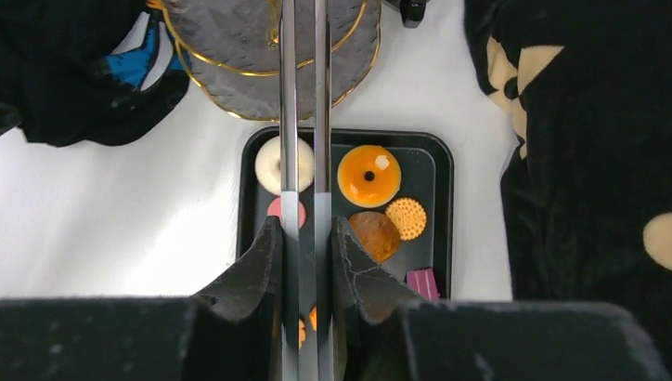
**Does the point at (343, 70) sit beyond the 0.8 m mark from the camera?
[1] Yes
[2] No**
[2] No

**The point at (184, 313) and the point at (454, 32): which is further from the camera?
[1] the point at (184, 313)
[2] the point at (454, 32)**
[2] the point at (454, 32)

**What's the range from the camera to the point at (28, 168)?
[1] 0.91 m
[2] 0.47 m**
[2] 0.47 m

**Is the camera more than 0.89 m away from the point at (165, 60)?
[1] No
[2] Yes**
[1] No

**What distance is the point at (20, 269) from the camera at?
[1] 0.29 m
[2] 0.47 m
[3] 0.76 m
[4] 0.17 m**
[2] 0.47 m

